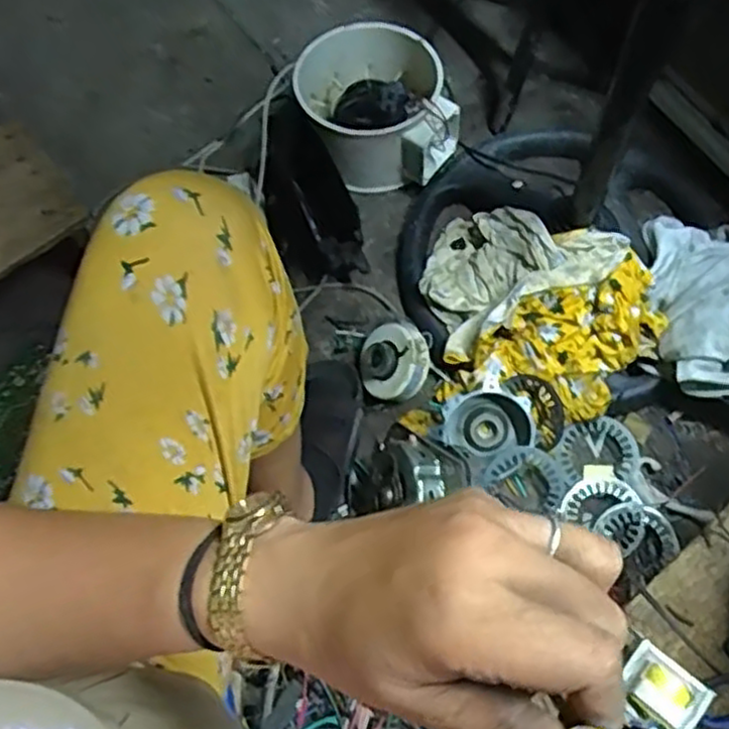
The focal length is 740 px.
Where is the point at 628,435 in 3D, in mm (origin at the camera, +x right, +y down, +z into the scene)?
(315, 83, 863)

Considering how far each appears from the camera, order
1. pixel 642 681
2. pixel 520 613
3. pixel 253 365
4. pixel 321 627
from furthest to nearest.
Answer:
pixel 253 365 → pixel 642 681 → pixel 321 627 → pixel 520 613

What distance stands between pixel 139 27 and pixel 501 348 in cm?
80.9

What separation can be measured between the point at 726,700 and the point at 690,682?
54 mm

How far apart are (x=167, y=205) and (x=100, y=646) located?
268 mm

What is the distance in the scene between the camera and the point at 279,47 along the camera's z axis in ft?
3.811

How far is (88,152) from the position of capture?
1.098 m

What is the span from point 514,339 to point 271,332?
421 millimetres

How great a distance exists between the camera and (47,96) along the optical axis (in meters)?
1.152

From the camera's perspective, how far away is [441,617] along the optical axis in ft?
0.675

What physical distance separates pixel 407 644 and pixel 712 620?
14.58 inches

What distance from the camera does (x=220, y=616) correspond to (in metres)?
0.270

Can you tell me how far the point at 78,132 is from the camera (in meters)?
1.097

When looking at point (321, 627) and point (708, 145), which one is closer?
point (321, 627)

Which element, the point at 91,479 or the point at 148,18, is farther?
the point at 148,18

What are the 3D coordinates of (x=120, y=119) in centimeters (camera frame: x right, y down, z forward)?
(-36.2, -36.7, 111.2)

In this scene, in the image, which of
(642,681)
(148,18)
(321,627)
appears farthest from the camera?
(148,18)

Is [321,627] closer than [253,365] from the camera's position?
Yes

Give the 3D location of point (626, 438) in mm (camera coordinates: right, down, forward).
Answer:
(312, 87, 861)

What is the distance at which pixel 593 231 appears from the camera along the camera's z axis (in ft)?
2.821

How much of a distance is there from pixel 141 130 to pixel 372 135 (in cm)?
38.8

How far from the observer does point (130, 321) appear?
45.8 centimetres

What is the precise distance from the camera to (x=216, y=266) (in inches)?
18.36
